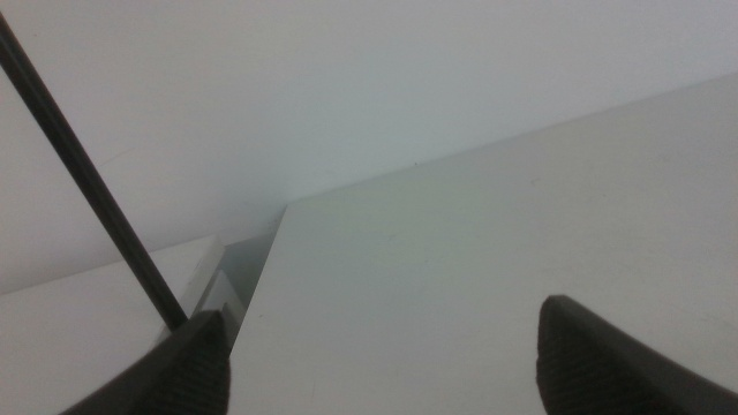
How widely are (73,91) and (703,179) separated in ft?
2.133

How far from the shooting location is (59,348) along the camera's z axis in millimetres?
544

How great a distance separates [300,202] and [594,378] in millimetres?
599

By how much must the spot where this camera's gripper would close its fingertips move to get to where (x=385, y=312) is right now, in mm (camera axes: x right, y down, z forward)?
(5, 52, 290)

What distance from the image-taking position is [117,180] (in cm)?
66.1

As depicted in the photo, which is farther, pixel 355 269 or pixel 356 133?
pixel 356 133

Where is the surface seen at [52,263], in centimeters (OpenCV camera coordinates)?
(-44.7, 7.4, 72.8)

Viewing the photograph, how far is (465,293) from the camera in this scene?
0.398m

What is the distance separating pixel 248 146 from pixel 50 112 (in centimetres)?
25.6

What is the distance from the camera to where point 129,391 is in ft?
0.266

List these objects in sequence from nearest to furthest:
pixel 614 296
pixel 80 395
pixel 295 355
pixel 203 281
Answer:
pixel 614 296
pixel 295 355
pixel 80 395
pixel 203 281

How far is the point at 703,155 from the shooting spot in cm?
45.5

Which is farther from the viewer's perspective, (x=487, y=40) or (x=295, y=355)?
(x=487, y=40)

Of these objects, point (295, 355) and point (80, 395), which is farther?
point (80, 395)

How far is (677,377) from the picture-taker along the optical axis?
0.080m

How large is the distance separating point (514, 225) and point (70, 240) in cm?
59.0

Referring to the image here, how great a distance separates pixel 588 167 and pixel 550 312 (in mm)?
431

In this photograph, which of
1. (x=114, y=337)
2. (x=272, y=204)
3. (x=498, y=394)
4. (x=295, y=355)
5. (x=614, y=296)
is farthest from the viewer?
(x=272, y=204)

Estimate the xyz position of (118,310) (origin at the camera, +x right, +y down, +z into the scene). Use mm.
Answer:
(-282, 111, 577)

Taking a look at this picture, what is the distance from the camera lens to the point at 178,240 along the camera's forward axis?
2.306ft

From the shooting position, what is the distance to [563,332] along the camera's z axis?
10.4 centimetres

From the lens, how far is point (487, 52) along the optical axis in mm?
569

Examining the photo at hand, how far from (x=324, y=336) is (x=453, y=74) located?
1.082ft

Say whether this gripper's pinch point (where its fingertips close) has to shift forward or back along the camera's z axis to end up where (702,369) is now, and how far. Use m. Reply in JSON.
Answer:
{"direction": "forward", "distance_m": 0.155}

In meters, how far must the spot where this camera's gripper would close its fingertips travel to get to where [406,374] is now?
0.240

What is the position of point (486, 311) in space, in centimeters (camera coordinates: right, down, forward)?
(7.9, 7.2, 37.1)

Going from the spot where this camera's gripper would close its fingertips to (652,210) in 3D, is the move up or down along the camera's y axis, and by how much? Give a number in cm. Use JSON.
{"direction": "up", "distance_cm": 2.8}
